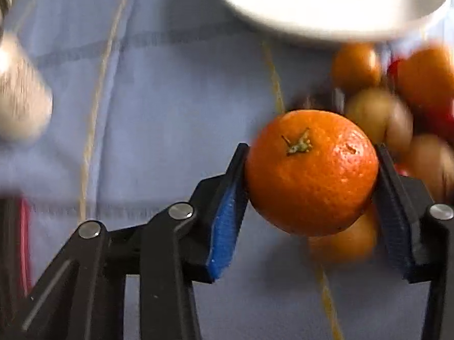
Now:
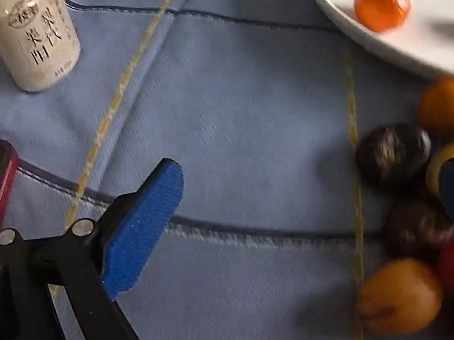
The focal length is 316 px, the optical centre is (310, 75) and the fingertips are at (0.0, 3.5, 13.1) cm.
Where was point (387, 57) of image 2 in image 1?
[294, 38]
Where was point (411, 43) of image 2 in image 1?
[319, 20]
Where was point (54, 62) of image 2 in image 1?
[34, 113]
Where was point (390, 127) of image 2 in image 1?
[310, 96]
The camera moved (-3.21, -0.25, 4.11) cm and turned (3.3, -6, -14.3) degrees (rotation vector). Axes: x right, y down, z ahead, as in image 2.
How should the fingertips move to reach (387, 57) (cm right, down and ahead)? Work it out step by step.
Same point in image 1: (294, 38)
Lens distortion: small
Without the rotation = (294, 38) rotated by (-3.3, 6, 14.3) degrees = (334, 57)
Disparity in x = 334 − 387 = -53 px
Pixels from centre = 334 − 310 = 24 px
Depth = (focal length × move right − pixels from centre × move ahead) / disparity = (316 × (-3.21) − 24 × 4.11) / (-53) = (-1014.36 − 98.64) / (-53) = -1113 / (-53) = 21.0 cm
Right of the camera = (x − centre x) × depth / focal length = (387 − 310) × 21.0 / 316 = 5.1 cm
Down from the camera = (y − centre y) × depth / focal length = (57 − 75) × 21.0 / 316 = -1.2 cm
Offset = (right, down, depth) − fingertips = (5.1, -1.2, 21.0) − (0.0, 3.5, 13.1) = (5.1, -4.7, 7.9) cm
Would closing now pinch that exact spot? no
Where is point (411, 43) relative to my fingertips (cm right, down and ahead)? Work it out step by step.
Same point in image 1: (319, 20)
Lens distortion: small
Without the rotation = (319, 20) rotated by (-3.3, 6, 14.3) degrees = (363, 46)
Disparity in x = 363 − 411 = -48 px
Pixels from centre = 363 − 310 = 53 px
Depth = (focal length × move right − pixels from centre × move ahead) / disparity = (316 × (-3.21) − 53 × 4.11) / (-48) = (-1014.36 − 217.83) / (-48) = -1232.19 / (-48) = 25.7 cm
Right of the camera ≈ 8.5 cm
Down from the camera ≈ -2.7 cm
Offset = (right, down, depth) − fingertips = (8.5, -2.7, 25.7) − (0.0, 3.5, 13.1) = (8.5, -6.2, 12.6) cm
Would closing now pinch that exact spot? no
